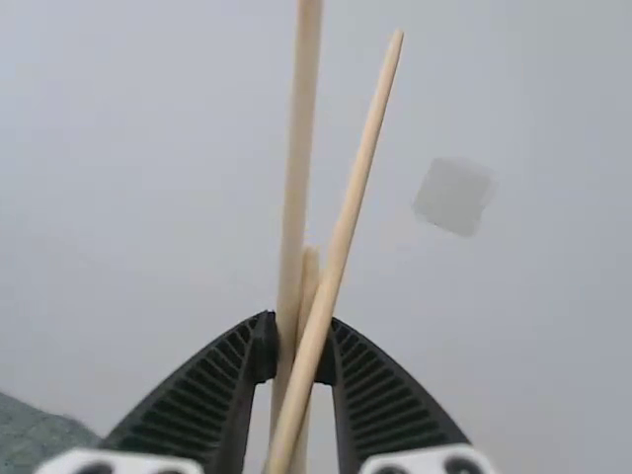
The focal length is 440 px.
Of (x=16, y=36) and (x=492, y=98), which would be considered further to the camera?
(x=16, y=36)

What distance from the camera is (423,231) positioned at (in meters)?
0.38

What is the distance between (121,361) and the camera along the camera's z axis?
47.7cm

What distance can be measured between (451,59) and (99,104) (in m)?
0.31

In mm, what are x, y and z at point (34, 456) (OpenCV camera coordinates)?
(-285, 214, 433)

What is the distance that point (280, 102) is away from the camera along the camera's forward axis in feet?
1.25

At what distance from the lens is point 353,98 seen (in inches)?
14.44

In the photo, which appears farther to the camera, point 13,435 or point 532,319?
point 13,435

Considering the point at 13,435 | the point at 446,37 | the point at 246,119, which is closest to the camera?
the point at 446,37

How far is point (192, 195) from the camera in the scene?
0.42m

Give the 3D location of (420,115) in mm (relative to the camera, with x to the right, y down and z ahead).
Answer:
(76, -99, 361)

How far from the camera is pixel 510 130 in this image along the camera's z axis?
1.153 ft

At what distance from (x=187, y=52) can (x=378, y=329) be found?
0.30m

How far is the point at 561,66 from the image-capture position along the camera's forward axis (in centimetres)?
33.7

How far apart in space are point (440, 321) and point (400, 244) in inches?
3.15

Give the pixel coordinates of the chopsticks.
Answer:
[299,177]

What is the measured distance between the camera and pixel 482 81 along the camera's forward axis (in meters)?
0.35

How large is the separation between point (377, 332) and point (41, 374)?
1.238 feet
